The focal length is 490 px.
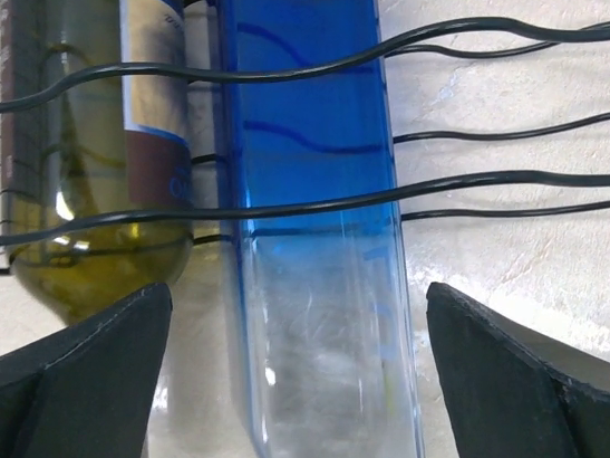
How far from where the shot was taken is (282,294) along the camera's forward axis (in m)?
0.162

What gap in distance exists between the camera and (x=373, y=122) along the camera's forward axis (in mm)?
170

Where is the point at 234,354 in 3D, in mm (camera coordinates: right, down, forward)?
(-34, 61, 236)

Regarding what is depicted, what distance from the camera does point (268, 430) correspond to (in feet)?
0.510

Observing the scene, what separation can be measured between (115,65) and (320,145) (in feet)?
0.267

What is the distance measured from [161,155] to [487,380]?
13.7 cm

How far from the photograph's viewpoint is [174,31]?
19.8 centimetres

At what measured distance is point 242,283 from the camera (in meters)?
0.166

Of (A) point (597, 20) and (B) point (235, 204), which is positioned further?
(A) point (597, 20)

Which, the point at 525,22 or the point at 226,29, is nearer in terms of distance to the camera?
the point at 226,29

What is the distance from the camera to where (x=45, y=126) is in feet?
0.564

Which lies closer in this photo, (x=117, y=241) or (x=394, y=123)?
(x=117, y=241)

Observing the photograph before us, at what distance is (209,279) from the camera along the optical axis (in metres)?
0.240

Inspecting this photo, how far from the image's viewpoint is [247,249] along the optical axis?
0.161 m

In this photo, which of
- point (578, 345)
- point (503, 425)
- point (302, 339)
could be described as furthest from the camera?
point (578, 345)

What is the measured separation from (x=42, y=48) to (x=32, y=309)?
0.452 ft

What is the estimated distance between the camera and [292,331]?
16.2 cm

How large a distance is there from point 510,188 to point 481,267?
0.040 m

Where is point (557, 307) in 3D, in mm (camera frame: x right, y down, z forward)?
(117, 37, 225)

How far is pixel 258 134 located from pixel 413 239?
0.335 ft

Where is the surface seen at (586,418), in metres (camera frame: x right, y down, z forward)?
(0.039, 0.026, 0.066)

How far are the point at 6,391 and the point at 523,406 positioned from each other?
82 millimetres

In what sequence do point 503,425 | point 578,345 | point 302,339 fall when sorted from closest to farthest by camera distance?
1. point 503,425
2. point 302,339
3. point 578,345
